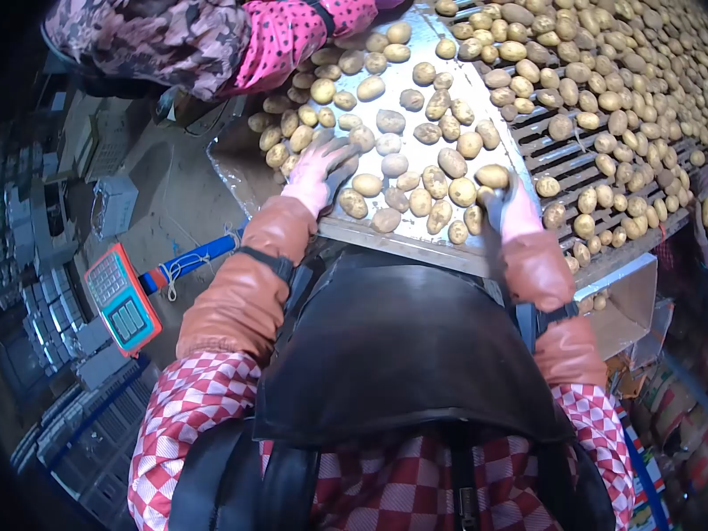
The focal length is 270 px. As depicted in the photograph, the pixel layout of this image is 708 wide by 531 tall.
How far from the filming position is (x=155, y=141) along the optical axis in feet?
4.896

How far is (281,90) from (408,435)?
1.921 ft

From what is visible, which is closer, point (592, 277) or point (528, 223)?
point (528, 223)

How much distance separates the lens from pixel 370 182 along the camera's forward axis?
46.7 cm

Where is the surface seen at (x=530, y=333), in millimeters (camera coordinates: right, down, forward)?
(225, 90, 290)

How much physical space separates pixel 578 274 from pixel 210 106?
1.889 m

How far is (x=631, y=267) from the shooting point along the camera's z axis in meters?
0.363

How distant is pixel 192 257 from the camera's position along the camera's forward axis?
756 millimetres

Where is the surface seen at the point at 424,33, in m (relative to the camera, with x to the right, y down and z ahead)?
(0.123, -0.454, 0.371)

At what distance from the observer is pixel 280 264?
1.268 feet

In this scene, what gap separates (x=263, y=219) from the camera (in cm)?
37.7

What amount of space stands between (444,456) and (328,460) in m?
0.064

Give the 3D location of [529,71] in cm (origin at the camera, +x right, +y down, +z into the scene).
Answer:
(30.7, -36.0, 32.1)

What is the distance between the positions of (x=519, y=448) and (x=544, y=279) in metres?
0.252

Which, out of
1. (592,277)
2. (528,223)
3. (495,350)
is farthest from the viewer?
(592,277)

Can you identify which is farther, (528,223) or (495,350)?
(528,223)

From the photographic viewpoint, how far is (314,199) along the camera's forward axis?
42.1 cm

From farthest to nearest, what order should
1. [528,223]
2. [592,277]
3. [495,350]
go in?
[592,277]
[528,223]
[495,350]

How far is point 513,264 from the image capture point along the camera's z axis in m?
0.315

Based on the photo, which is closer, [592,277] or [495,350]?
[495,350]

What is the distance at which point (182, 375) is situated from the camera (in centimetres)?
19.9

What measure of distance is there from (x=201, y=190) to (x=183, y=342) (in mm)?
1522

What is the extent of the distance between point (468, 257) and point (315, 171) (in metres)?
0.314
